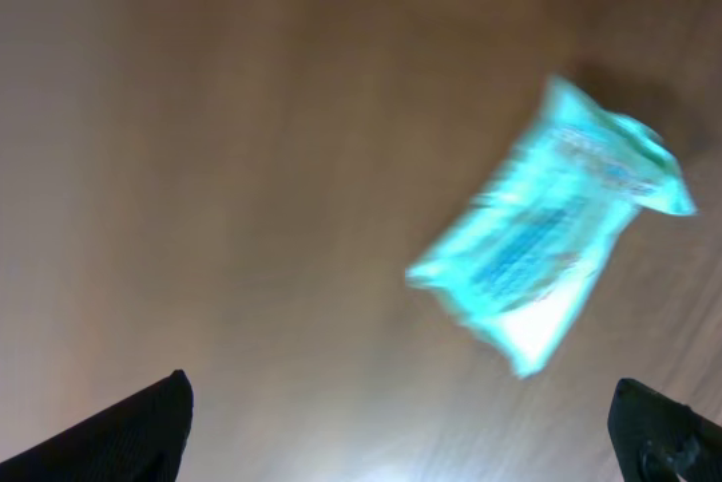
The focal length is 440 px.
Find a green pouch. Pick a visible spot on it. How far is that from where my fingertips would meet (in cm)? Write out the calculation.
Where the fingertips would meet: pixel (400, 399), depth ≈ 9.5 cm
Green pouch: pixel (510, 268), depth ≈ 20.9 cm
Forward = object depth − fingertip depth = 20.9 − 9.5 = 11.4 cm
Right of the fingertips ≈ 5.3 cm
Down from the fingertips ≈ -2.1 cm
Straight-line distance = √(forward² + right² + down²) = √(11.4² + 5.3² + (-2.1)²) = 12.7 cm
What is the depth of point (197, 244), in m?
0.354
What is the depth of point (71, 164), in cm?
39.6
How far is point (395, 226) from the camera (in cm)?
27.2
